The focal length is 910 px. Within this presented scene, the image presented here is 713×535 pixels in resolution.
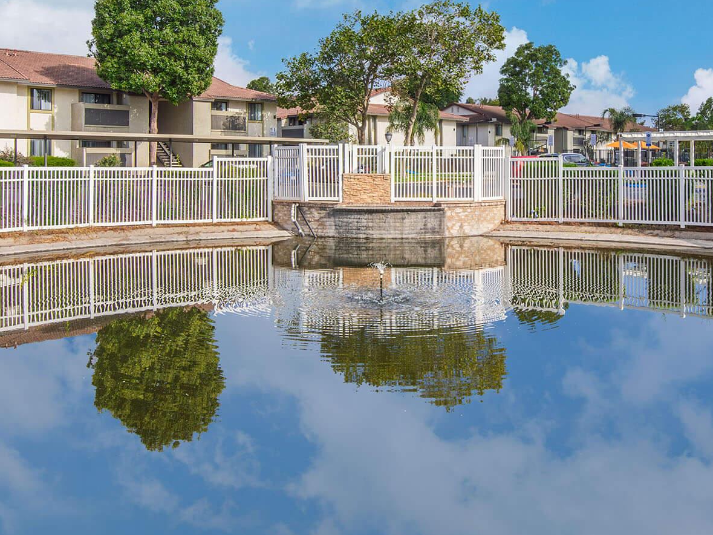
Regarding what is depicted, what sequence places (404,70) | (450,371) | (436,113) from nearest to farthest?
(450,371) → (404,70) → (436,113)

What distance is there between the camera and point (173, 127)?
158ft

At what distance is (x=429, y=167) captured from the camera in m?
23.3

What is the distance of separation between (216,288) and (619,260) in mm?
8030

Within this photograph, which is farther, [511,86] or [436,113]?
[511,86]

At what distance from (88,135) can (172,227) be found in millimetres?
10898

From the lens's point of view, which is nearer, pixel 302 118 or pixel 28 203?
pixel 28 203

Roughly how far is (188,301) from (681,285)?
295 inches

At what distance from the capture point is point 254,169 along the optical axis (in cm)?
2479

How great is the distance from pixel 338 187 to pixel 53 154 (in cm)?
2704

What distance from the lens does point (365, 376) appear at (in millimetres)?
8310

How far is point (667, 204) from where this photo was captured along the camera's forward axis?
21467 mm

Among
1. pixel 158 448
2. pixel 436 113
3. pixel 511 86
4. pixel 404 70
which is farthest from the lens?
pixel 511 86

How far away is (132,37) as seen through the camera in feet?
137

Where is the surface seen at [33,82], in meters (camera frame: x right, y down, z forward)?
(-14.89, -8.55, 42.17)

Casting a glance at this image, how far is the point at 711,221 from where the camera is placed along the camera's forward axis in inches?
813

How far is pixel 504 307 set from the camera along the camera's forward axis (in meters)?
12.0

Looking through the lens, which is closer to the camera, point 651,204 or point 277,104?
point 651,204

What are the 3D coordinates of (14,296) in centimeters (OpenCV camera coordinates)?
(-488, 41, 1329)

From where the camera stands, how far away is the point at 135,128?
4602 centimetres

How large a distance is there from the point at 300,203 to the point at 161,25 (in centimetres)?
2320

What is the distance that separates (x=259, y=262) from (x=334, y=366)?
372 inches

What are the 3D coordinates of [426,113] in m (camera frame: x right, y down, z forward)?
(4.56, -10.08, 58.87)
